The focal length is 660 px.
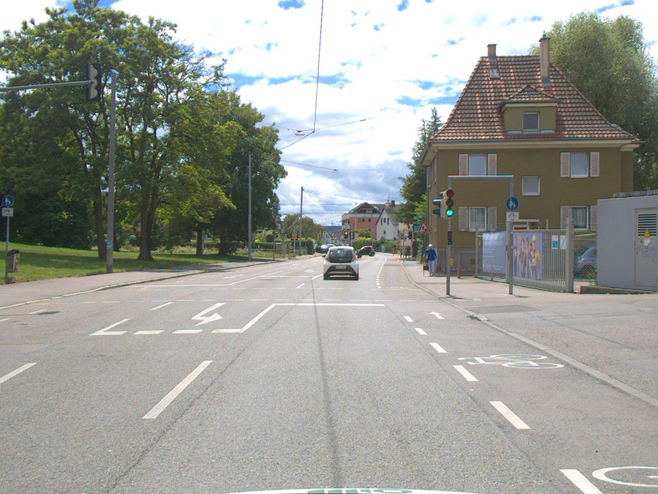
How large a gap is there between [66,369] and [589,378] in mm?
6696

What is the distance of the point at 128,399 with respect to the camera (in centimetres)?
685

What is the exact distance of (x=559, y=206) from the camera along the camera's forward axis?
3554 cm

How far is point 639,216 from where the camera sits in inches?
779

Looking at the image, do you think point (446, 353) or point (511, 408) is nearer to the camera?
point (511, 408)

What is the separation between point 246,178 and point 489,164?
3447cm

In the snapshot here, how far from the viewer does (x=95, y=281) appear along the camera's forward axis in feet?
99.1

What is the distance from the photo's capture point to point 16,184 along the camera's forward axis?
135 feet

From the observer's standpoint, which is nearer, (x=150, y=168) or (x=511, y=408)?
(x=511, y=408)

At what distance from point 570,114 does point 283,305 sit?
25649 millimetres

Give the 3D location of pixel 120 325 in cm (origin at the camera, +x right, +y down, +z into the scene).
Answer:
(-448, 160, 1428)

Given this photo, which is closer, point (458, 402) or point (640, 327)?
point (458, 402)

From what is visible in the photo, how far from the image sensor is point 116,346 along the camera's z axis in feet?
35.9

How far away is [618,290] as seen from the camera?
1965 cm

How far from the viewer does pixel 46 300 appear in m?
21.1

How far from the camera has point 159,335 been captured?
12.3 metres

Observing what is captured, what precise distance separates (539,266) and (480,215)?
12609 mm

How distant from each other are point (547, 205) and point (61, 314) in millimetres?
27053

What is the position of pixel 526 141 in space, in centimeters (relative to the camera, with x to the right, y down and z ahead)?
(1056, -539, 3564)

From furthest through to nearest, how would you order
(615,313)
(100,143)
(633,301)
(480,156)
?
(100,143) > (480,156) > (633,301) > (615,313)

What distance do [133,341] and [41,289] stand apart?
15.4m

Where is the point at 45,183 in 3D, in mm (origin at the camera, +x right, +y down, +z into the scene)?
(-17812, -3797, 41577)

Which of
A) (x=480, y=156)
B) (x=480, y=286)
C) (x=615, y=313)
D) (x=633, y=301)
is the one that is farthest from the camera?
(x=480, y=156)
